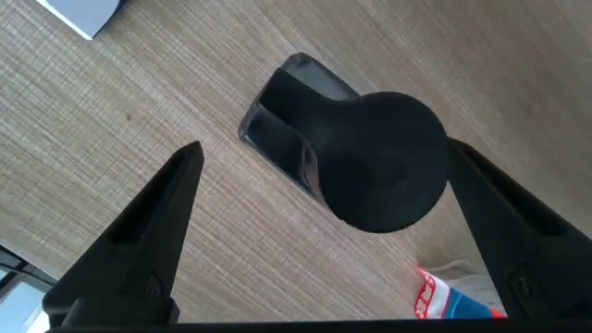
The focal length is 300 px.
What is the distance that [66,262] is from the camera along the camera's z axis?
0.187m

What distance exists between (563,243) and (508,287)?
0.021 m

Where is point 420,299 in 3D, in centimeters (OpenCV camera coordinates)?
(9.9, 10.6, 23.7)

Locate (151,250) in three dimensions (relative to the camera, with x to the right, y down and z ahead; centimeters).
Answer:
(-3.7, 2.2, 7.7)

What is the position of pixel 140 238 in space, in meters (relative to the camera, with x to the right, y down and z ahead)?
(-0.041, 0.019, 0.079)

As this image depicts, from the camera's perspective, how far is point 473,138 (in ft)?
0.749

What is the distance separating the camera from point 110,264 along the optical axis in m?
0.068

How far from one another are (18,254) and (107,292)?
0.177m

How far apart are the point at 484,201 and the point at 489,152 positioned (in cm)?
16.7

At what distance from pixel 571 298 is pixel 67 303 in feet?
0.350

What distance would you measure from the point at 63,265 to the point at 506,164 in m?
0.320

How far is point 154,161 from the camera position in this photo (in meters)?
0.192

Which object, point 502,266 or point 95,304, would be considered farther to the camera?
point 502,266

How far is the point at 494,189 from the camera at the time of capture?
0.291ft

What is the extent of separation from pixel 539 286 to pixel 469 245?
19.4 cm

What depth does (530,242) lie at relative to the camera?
0.075m

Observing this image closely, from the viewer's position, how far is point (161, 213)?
0.083 m

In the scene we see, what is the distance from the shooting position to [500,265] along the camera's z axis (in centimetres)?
8.8

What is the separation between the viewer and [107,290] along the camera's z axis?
0.208 feet

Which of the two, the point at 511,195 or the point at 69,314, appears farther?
the point at 511,195
